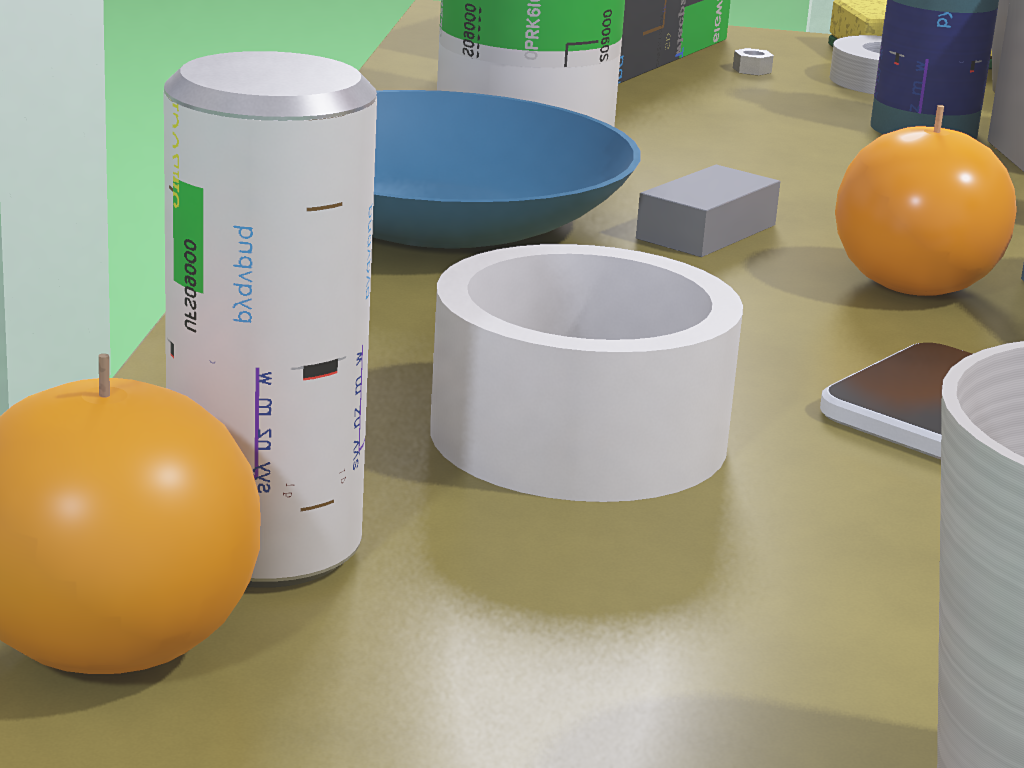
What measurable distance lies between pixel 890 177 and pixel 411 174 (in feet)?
0.732

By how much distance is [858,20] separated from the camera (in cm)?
112.4

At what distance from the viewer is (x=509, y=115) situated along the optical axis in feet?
2.870

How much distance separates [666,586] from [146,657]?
150 millimetres

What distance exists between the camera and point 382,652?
495 millimetres

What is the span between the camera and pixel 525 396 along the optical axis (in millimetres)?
573

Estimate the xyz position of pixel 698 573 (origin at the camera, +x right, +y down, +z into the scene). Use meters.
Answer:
(0.052, 0.053, 0.544)

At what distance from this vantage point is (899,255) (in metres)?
0.740

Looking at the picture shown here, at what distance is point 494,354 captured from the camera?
0.574 metres

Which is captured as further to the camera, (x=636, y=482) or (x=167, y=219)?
(x=636, y=482)

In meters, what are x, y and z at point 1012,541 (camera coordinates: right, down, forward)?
(0.099, 0.031, 0.387)

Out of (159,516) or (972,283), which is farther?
(972,283)

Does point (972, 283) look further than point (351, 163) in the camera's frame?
Yes

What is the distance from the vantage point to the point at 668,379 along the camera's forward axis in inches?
22.54

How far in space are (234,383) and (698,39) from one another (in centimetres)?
69.0

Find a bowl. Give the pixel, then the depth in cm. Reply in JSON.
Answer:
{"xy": [488, 166], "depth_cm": 86.4}

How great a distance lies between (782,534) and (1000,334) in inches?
8.04

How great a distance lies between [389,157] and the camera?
2.832 feet
